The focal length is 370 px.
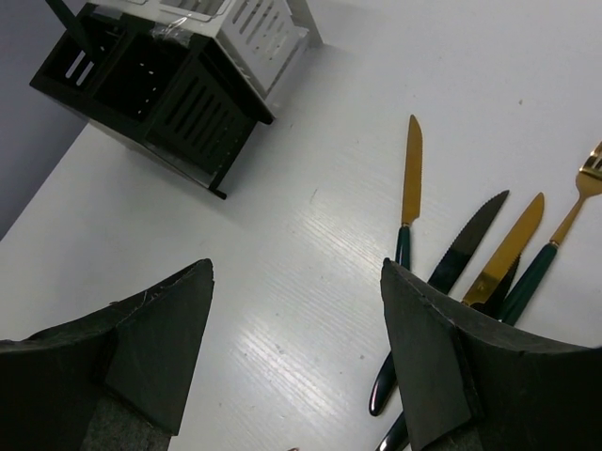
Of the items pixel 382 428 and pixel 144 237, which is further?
pixel 144 237

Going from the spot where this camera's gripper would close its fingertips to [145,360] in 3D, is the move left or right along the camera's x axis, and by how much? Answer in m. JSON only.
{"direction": "left", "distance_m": 0.034}

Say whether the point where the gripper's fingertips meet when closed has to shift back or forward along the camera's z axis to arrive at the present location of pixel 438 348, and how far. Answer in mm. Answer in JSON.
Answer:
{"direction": "back", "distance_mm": 69}

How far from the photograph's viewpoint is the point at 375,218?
13.62 inches

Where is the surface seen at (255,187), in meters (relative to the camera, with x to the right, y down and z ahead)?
(-0.058, -0.039, 0.401)

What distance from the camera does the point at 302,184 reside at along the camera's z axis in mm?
383

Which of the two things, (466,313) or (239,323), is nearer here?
(466,313)

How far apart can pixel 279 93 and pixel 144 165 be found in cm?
19.6

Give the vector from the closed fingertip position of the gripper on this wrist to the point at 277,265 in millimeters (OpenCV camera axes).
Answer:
(-26, 23, 216)

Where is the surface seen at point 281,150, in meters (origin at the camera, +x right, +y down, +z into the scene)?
(-0.030, -0.080, 0.404)

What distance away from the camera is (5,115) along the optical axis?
1.600 ft

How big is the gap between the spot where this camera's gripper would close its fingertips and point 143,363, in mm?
72

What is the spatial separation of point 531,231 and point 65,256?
522 mm

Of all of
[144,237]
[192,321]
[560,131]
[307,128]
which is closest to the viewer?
[192,321]

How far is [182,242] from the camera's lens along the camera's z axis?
0.41 meters

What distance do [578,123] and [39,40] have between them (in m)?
0.63

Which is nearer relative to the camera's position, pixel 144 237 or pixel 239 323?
pixel 239 323

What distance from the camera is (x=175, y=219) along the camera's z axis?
1.394ft

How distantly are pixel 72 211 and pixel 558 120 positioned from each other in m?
0.56

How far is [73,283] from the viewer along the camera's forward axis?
17.66 inches

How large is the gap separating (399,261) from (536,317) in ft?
0.37

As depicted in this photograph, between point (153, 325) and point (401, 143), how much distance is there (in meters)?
0.31

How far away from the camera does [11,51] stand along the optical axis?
0.46 metres

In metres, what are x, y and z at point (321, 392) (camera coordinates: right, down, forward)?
(0.011, 0.145, 0.316)

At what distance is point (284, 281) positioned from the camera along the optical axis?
1.174ft

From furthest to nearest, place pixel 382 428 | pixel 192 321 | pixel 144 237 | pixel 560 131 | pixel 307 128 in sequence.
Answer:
pixel 144 237
pixel 307 128
pixel 560 131
pixel 382 428
pixel 192 321

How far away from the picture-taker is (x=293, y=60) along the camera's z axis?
423 mm
